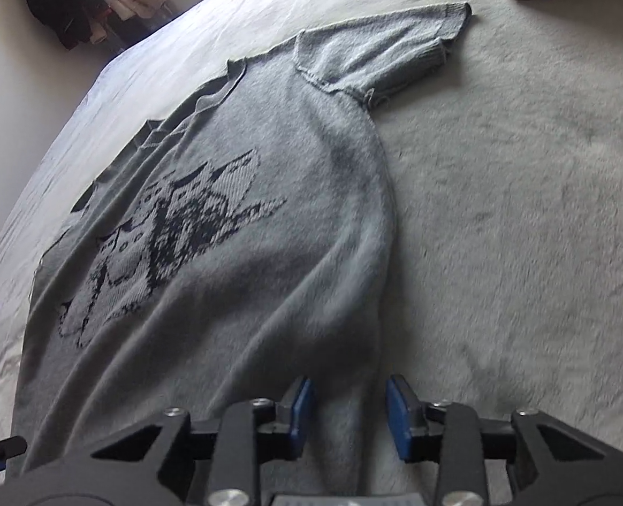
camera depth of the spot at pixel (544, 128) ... 7.0 in
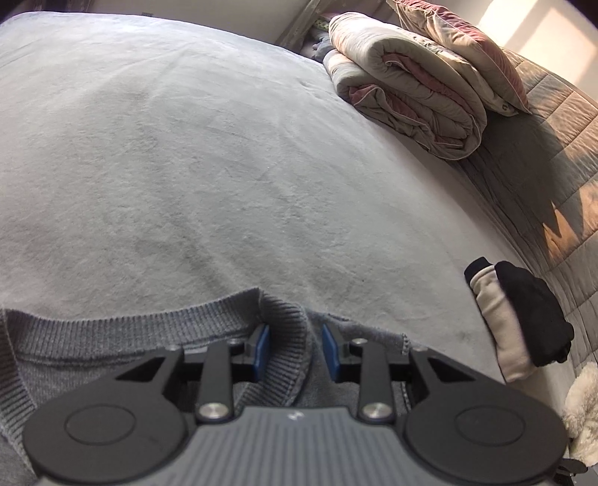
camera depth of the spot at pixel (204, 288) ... 6.4 in
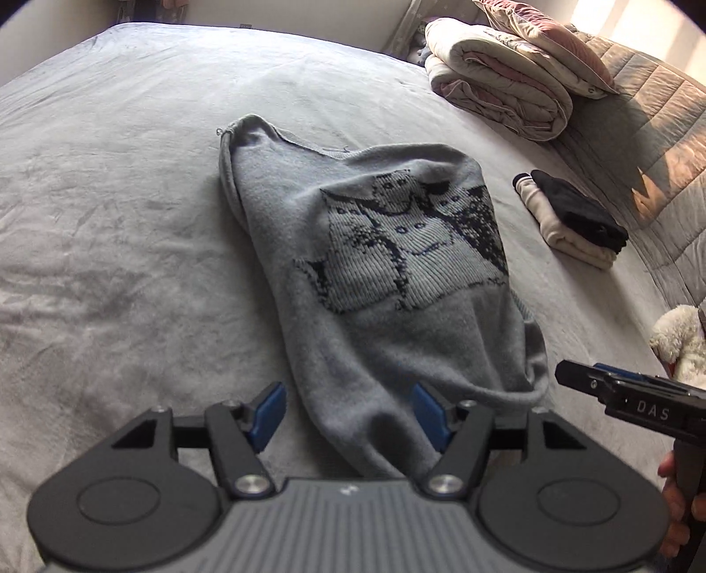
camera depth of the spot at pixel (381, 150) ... 14.3 in
